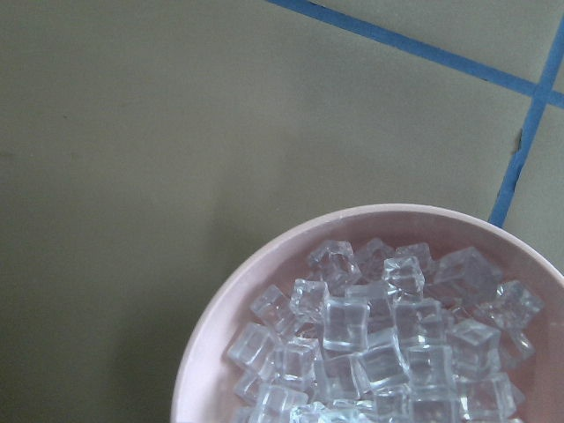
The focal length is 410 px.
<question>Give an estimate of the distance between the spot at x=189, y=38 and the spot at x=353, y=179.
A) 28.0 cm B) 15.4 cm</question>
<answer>B)</answer>
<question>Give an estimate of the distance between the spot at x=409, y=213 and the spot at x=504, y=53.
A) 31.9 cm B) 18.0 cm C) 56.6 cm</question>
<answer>B)</answer>
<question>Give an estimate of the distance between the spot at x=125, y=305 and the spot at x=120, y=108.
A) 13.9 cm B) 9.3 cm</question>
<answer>A)</answer>
